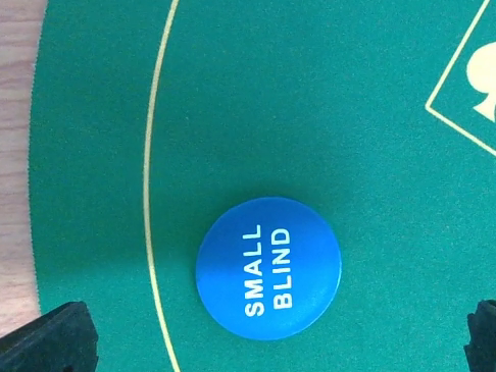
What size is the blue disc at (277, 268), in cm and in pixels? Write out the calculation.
Physical span ~ 4.8 cm
Opposite edges: (196, 268), (340, 268)
Span in pixels = 340 - 196 = 144 px
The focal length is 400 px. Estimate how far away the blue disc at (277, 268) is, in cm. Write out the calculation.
Distance from the camera = focal length * physical span / span in pixels = 400 * 4.8 / 144 = 13.3 cm
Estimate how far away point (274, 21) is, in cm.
13.2
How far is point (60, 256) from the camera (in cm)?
12.6
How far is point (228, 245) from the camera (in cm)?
13.0
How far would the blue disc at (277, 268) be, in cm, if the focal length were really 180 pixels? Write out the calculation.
Distance from the camera = focal length * physical span / span in pixels = 180 * 4.8 / 144 = 6.0 cm
